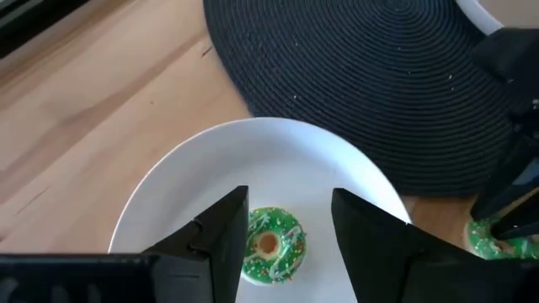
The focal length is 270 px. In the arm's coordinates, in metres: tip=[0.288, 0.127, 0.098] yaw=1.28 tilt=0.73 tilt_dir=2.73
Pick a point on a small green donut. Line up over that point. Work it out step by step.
Small green donut: pixel (271, 244)
Spot straight below the gripper: (275, 224)
Gap right in the image ≈ -0.003 m
Gap up in the image ≈ -0.012 m
Image right, in the arm's axes = (cos(yaw), sin(yaw)) = (cos(1.28), sin(1.28)) = (0.287, 0.958)
Image up, in the arm's axes = (-sin(yaw), cos(yaw)) = (-0.958, 0.287)
Move = gap right × image right + gap up × image up = -0.003 × (0.287, 0.958) + (-0.012) × (-0.958, 0.287) = (0.011, -0.006) m
Goal = tip + move = (0.288, 0.127) + (0.011, -0.006) = (0.299, 0.121) m
Distance to move = √(0.011² + (-0.006)²) = 0.013 m
Lined up already (within 0.02 m)? 0.013 < 0.02, so yes
